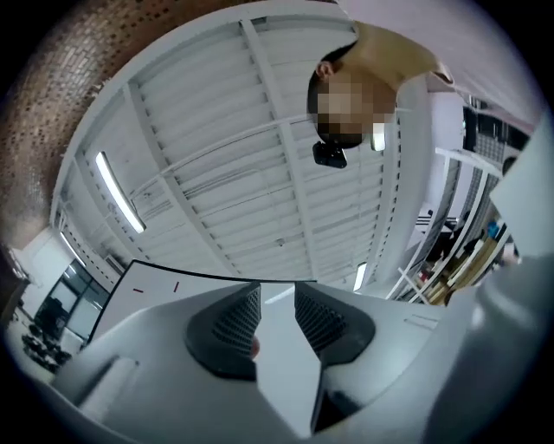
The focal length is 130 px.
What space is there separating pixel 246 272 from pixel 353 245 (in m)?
2.390

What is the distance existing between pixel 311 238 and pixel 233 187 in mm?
1385

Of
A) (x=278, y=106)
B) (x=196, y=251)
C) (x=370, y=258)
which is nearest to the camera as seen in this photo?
(x=278, y=106)

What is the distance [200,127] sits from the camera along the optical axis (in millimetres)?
1193

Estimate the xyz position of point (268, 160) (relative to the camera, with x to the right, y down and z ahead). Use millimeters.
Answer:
(-104, -732, 1519)

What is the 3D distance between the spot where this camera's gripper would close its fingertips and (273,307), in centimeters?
64.2

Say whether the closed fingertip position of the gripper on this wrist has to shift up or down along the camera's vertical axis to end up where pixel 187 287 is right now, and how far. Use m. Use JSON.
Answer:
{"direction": "down", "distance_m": 0.296}

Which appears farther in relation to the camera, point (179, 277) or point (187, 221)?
point (187, 221)

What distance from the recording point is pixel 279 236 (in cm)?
216.6

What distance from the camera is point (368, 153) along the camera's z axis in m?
1.597

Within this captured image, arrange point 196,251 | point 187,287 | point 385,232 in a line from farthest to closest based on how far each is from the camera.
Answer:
1. point 385,232
2. point 196,251
3. point 187,287

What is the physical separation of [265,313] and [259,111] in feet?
5.959

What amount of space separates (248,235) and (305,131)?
169.8 cm

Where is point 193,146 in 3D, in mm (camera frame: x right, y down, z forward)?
(-1007, -885, 1295)

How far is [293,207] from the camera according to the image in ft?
6.265

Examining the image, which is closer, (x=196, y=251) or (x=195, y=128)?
(x=195, y=128)

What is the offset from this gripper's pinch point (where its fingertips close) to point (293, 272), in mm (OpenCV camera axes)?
(344, 1114, 2680)

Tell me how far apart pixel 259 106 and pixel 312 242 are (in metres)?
2.032

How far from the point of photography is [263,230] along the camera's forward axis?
2056 mm

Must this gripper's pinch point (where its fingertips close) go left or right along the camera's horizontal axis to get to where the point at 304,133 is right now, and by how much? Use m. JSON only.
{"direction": "right", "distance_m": 0.318}

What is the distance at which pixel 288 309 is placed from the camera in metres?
0.621

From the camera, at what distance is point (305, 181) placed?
1.722 metres

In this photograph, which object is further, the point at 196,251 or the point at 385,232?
the point at 385,232

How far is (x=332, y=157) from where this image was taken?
0.276 m

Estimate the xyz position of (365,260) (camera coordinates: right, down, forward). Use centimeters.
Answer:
(239.1, 108.6, 306.2)

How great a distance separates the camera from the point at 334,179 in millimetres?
1750

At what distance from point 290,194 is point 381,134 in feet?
4.384
